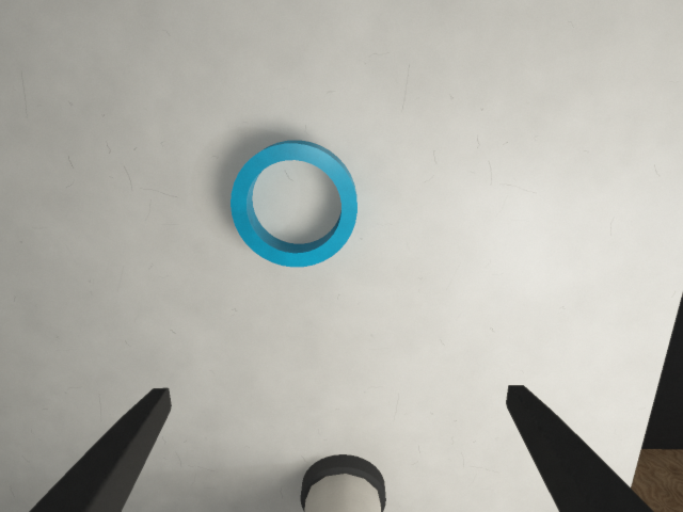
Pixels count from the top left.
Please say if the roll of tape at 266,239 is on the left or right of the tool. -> Left, judging by the image.
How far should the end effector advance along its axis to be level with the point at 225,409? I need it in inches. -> Something like 10.7 in.
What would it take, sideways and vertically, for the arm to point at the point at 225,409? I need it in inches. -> 4.5 in to the left and 8.5 in down should do it.
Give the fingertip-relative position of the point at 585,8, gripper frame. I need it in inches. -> 7.1 in to the right, 5.7 in up and 10.1 in forward, relative to the hand.
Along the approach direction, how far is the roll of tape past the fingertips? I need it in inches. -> Roughly 9.8 in ahead of the tips.
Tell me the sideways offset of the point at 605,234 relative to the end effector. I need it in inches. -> My estimate is 9.0 in to the right.
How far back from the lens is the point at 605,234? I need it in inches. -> Maybe 15.3 in.
